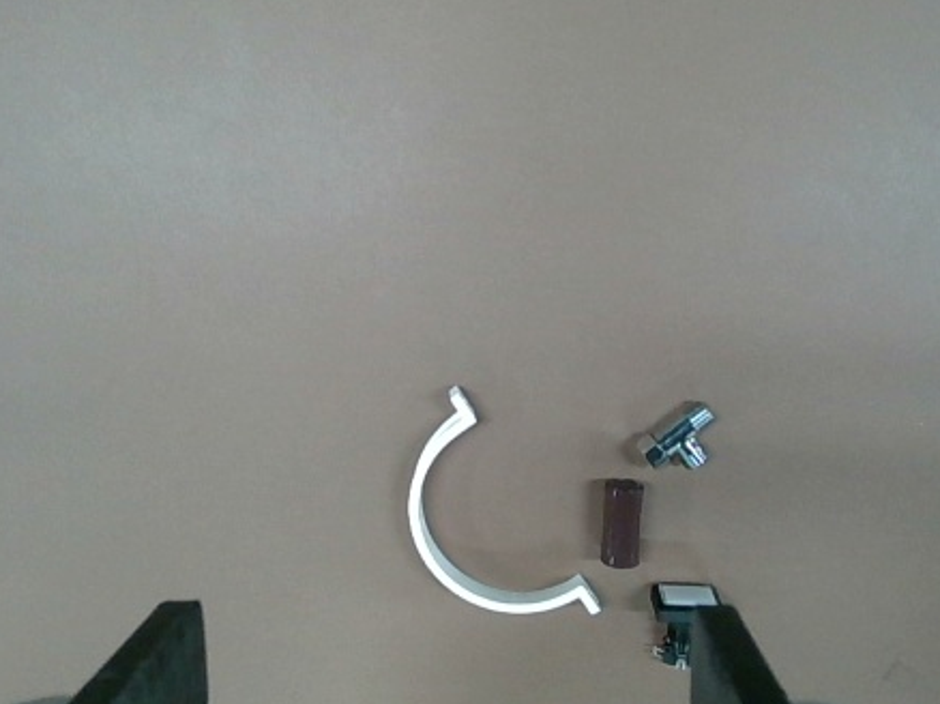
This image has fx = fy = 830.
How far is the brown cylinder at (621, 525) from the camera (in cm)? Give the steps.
True size ≈ 6.6 cm
Endpoints: (620, 568), (623, 480)
Apparent size = √((623 - 620)² + (568 - 480)²) = 88 px
Depth = focal length · true size / apparent size = 830 · 6.6 / 88 = 62.2 cm
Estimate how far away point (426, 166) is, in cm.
60.5
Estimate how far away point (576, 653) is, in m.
0.652
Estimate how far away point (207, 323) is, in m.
0.619
